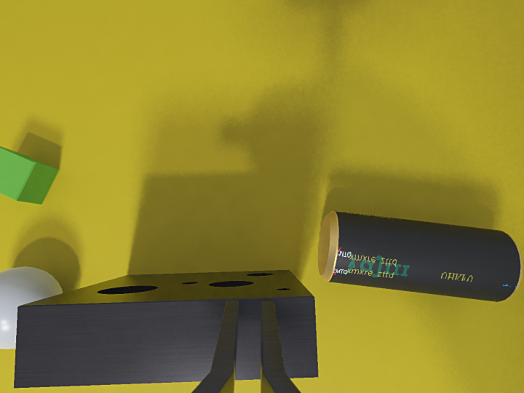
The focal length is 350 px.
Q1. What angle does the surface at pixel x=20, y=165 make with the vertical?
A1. around 90 deg

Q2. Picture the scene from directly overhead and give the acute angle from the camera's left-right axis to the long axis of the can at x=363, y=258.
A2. around 7 deg

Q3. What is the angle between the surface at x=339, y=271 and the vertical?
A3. around 51 deg

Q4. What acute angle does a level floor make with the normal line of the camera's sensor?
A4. around 83 deg

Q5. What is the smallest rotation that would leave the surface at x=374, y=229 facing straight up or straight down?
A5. around 34 deg

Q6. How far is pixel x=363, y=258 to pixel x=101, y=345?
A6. around 164mm

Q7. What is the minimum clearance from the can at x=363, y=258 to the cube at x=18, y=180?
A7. around 223mm

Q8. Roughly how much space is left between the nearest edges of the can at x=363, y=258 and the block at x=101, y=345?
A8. around 21mm

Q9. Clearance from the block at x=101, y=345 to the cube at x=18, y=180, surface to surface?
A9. around 93mm

